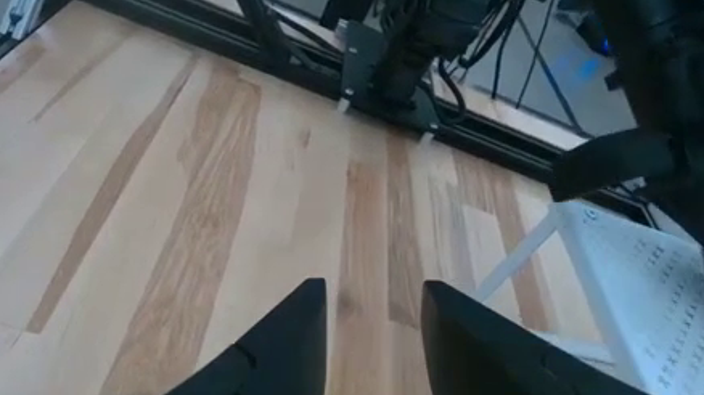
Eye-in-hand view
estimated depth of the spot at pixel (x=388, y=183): 21.1 in
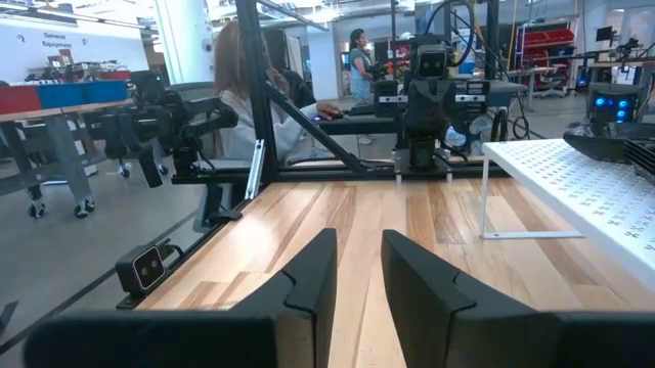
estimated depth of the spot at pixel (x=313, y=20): 145.2 in
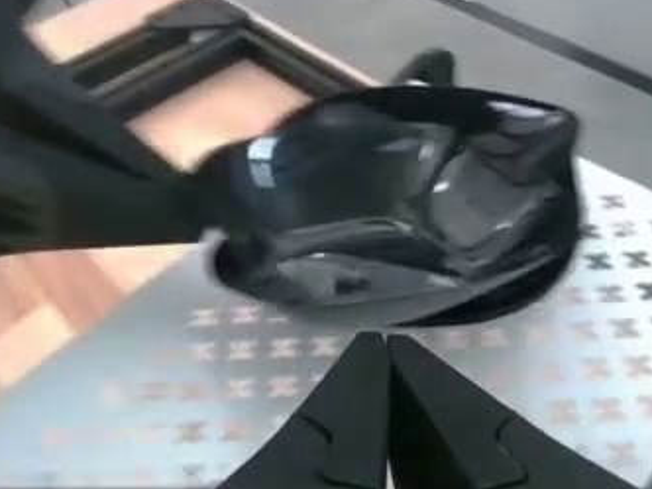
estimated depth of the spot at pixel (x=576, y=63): 72.7 in
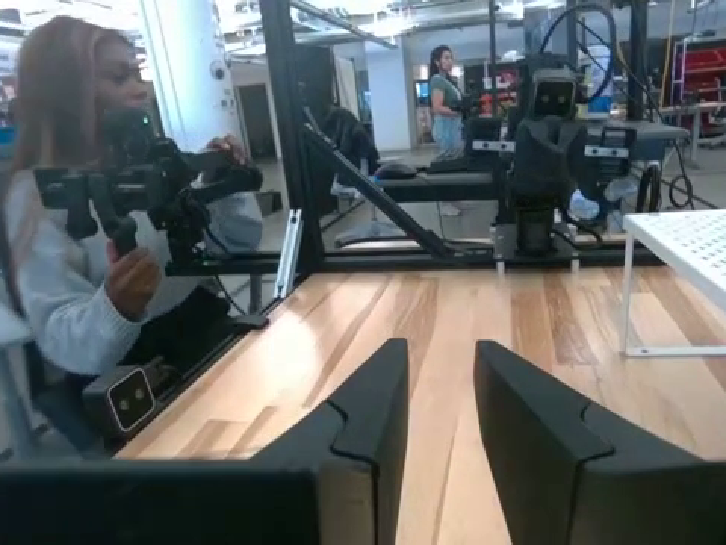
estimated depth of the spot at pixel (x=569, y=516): 2.4 in
